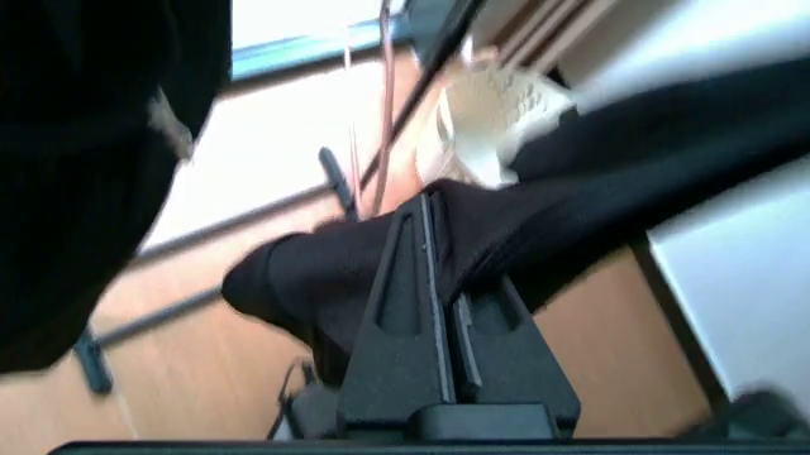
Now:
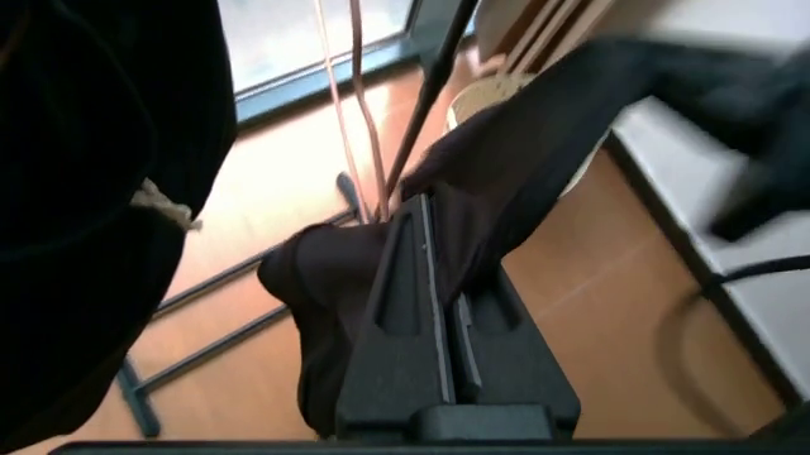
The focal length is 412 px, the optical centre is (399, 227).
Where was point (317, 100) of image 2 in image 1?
[306, 69]
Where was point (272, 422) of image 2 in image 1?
[232, 388]
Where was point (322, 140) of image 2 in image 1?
[308, 111]
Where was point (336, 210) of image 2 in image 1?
[316, 183]
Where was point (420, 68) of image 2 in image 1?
[414, 52]
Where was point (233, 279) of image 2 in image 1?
[203, 241]
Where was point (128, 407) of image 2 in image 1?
[79, 362]
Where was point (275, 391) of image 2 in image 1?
[237, 357]
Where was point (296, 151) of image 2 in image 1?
[281, 118]
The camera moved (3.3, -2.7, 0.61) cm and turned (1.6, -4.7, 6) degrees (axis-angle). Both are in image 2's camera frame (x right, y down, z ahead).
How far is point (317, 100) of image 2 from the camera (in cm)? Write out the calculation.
Match in image 1: (306, 69)
Lens distortion: small
Corrected for the turn = (306, 69) rotated by (-1.6, 4.7, -6) degrees = (327, 93)
Shift in x = 327 - 317 = 10 px
Pixels from centre = 327 - 399 = -72 px
Depth = (focal length · move right - pixels from centre · move ahead) / shift = (412 · 3.3 - (-72) · 0.61) / 10 = (1359.6 - (-43.92)) / 10 = 1403.52 / 10 = 140.4 cm
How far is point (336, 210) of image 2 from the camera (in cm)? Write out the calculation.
Match in image 1: (316, 183)
Lens distortion: small
Corrected for the turn = (316, 183) rotated by (-1.6, 4.7, -6) degrees = (347, 202)
Shift in x = 347 - 336 = 11 px
Pixels from centre = 347 - 399 = -52 px
Depth = (focal length · move right - pixels from centre · move ahead) / shift = (412 · 3.3 - (-52) · 0.61) / 11 = (1359.6 - (-31.72)) / 11 = 1391.32 / 11 = 126.5 cm
